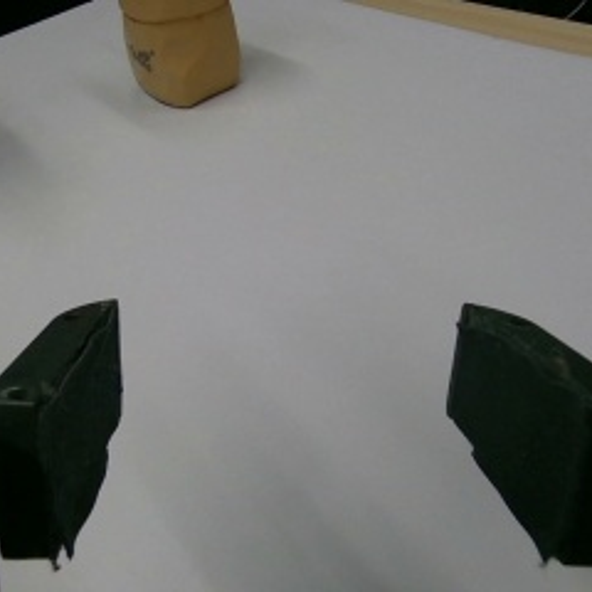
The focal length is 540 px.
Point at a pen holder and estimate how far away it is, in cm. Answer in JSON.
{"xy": [181, 33], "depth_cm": 33.5}
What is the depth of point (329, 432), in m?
0.19
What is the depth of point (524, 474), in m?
0.08
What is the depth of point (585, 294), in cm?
21.1
